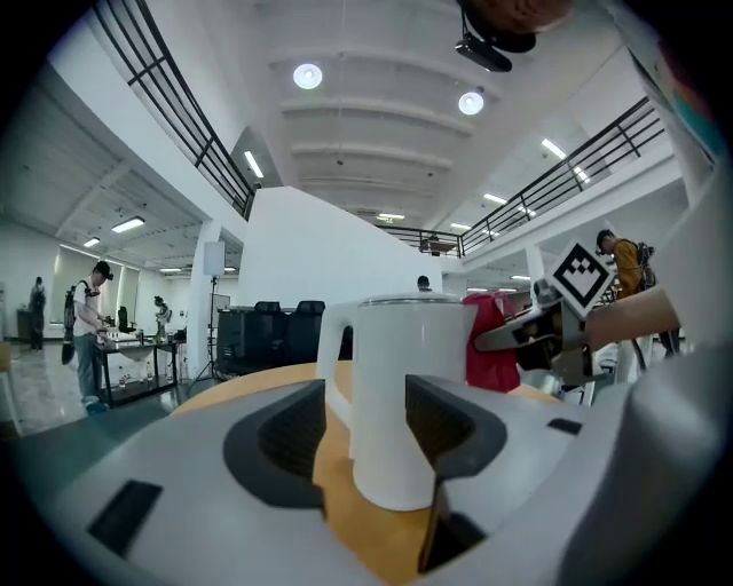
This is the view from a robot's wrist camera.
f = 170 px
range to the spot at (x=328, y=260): 321 cm
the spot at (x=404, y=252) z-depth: 351 cm
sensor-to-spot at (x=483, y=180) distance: 442 cm
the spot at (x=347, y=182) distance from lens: 589 cm
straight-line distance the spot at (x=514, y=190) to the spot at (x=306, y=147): 756 cm
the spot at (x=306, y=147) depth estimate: 432 cm
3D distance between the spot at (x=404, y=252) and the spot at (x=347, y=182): 437 cm
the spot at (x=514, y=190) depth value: 479 cm
